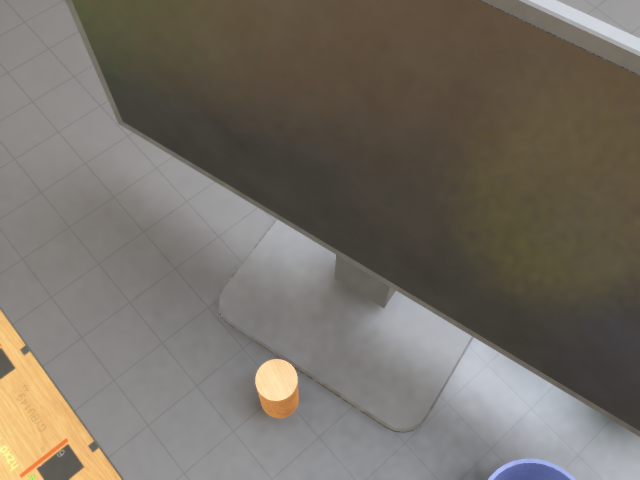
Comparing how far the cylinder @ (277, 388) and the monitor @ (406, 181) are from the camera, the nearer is the monitor.
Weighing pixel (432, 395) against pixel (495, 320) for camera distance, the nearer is pixel (495, 320).
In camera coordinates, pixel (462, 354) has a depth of sixty-one centimetres.
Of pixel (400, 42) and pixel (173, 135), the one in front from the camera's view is pixel (400, 42).
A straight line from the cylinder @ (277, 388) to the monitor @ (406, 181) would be twenty-one centimetres long.
